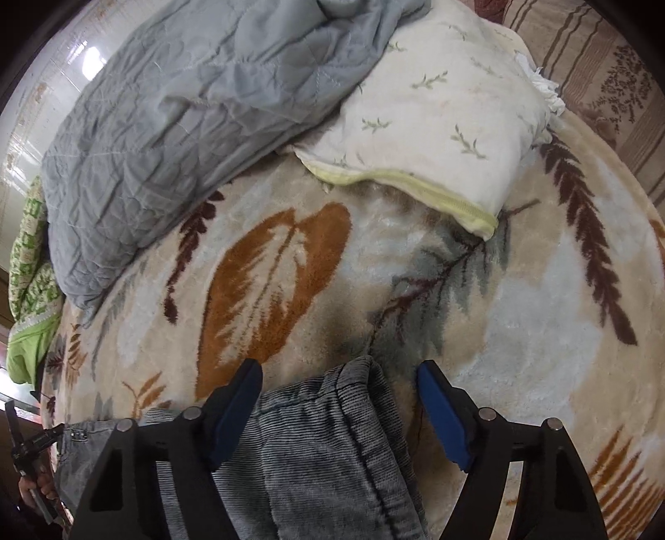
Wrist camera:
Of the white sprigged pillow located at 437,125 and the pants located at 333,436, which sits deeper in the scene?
The white sprigged pillow
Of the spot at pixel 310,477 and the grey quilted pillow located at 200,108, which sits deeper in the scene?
The grey quilted pillow located at 200,108
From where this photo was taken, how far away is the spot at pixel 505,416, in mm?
95 mm
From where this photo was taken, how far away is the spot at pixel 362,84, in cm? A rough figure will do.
15 cm
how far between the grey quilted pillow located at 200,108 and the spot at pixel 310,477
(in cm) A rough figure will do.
26 cm
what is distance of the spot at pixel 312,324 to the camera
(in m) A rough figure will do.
0.15 m
